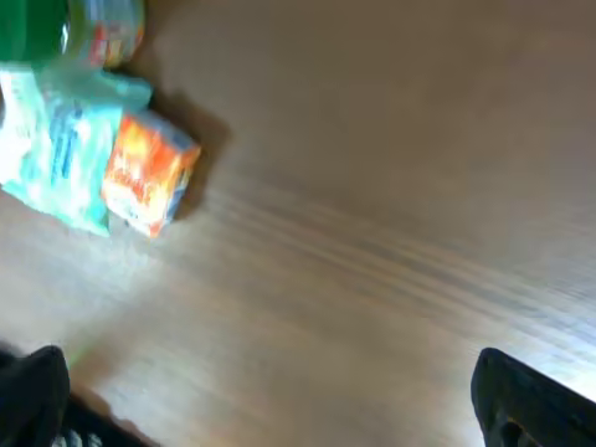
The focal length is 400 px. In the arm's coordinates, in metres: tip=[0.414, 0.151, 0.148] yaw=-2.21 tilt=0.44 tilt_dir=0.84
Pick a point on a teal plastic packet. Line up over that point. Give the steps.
Teal plastic packet: at (44, 149)
Spot straight below the gripper: (387, 189)
Offset right in the picture ~ -0.219 m
Offset up in the picture ~ 0.012 m
Picture right, in the arm's axes = (cos(yaw), sin(yaw)) = (cos(-2.21), sin(-2.21)) = (-0.597, -0.803)
Picture up, in the arm's axes = (-sin(yaw), cos(yaw)) = (0.803, -0.597)
Move = offset right * picture right + offset up * picture up = -0.219 * (-0.597, -0.803) + 0.012 * (0.803, -0.597) = (0.140, 0.169) m
New position = tip + move = (0.414, 0.151) + (0.140, 0.169) = (0.554, 0.320) m
Distance to move = sqrt(0.140**2 + 0.169**2) = 0.219 m
Lined up before moving (within 0.02 m)? 0.219 >= 0.02, so no
